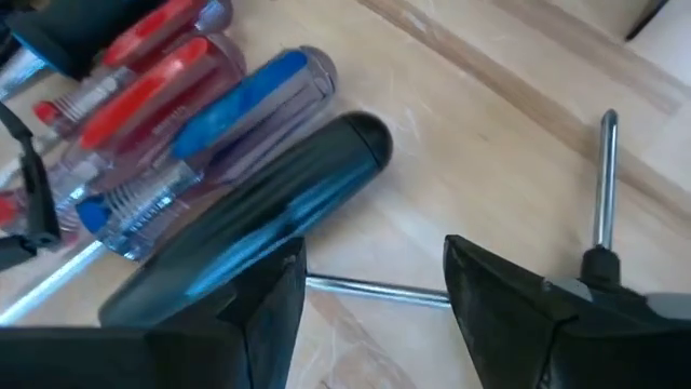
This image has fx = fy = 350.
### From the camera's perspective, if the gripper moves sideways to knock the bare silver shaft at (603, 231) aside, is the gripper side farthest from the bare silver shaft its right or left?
left

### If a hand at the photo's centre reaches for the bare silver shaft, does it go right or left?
right

